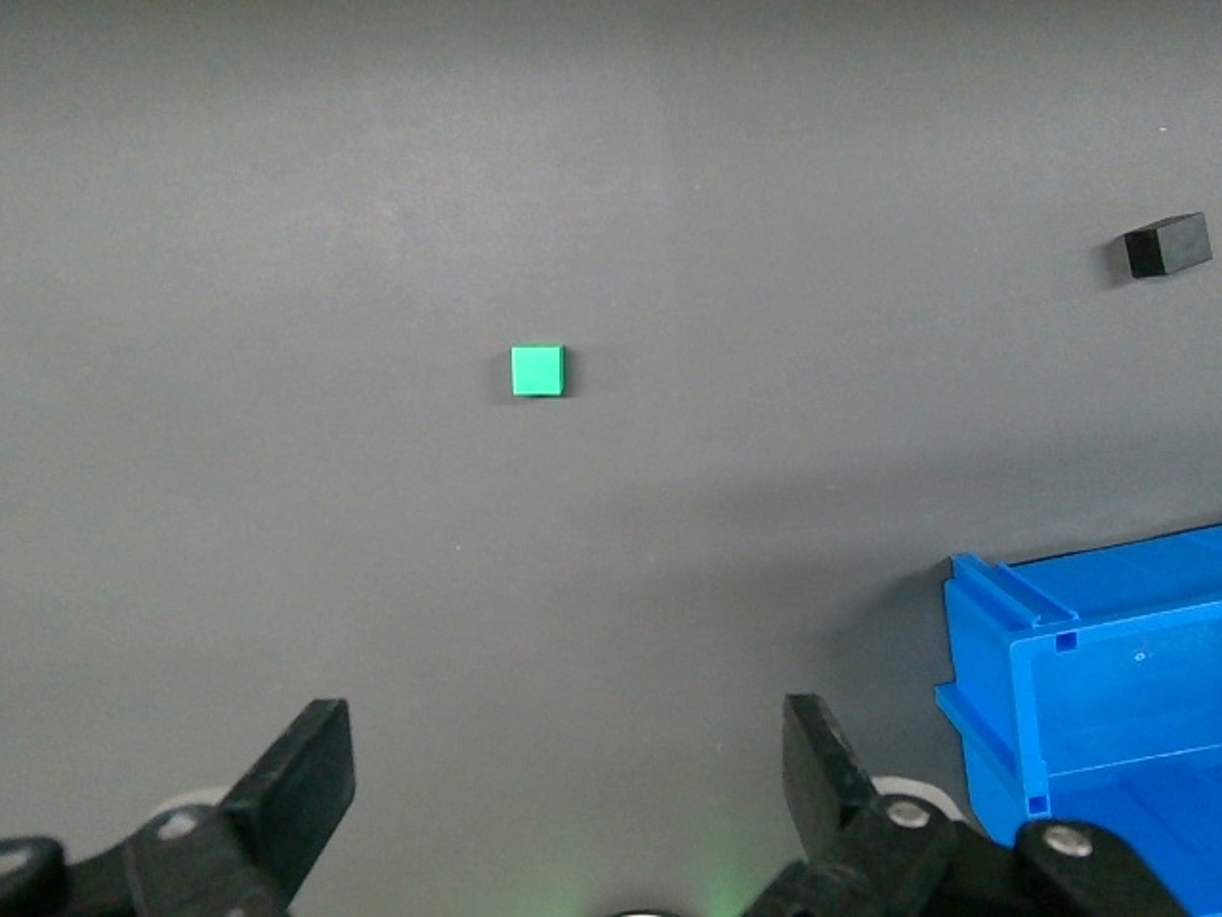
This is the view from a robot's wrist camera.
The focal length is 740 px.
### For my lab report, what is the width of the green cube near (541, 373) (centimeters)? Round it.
4 cm.

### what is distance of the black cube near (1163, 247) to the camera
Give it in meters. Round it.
0.54 m.

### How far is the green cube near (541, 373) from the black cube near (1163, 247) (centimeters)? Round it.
47 cm.

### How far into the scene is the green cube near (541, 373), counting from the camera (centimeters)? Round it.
57 cm.

